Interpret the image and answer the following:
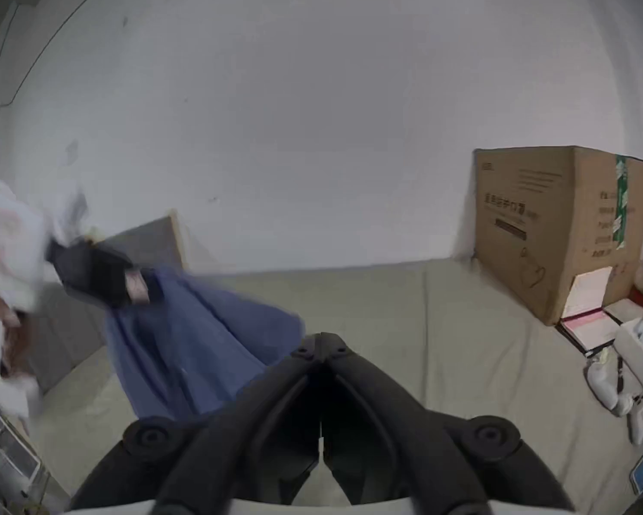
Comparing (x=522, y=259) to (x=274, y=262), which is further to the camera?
(x=274, y=262)

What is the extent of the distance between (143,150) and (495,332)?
179.9 cm

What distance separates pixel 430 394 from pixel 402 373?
89 mm

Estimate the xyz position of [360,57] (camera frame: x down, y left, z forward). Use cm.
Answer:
(-85.1, -17.2, 80.4)

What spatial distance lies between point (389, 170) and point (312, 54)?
63.0 cm

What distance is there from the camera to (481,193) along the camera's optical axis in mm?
912

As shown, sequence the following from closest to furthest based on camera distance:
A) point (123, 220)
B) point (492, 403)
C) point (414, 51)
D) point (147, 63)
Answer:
point (492, 403)
point (414, 51)
point (147, 63)
point (123, 220)

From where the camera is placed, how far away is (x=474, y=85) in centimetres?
76.8

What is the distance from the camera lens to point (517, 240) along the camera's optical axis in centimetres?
67.3

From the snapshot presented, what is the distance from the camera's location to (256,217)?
3.715 ft

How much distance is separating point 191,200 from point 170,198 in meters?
0.157

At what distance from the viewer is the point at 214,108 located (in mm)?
961

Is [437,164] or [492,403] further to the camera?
[437,164]

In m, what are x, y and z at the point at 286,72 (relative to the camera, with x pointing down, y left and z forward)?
(-0.812, 0.156, 0.868)

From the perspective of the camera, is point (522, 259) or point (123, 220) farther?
point (123, 220)

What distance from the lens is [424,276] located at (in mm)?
937

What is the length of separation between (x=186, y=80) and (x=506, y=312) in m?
1.702

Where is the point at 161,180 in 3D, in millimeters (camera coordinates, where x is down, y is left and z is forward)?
(-412, 897, 1128)

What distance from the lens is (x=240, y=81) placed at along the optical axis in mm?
900

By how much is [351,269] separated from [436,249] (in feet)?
1.369

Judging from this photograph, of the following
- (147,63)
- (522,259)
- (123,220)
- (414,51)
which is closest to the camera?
(522,259)

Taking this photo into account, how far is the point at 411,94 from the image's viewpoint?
84.0 centimetres

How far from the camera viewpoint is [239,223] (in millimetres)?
1155
